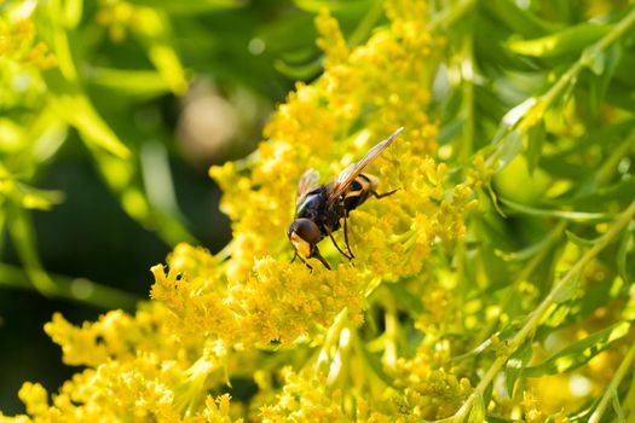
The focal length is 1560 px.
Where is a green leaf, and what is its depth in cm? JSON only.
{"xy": [556, 213], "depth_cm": 18.8}
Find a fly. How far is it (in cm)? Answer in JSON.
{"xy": [332, 204], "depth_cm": 18.2}
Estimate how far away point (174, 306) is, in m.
0.170
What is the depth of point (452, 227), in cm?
17.4
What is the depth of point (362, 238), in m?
0.174
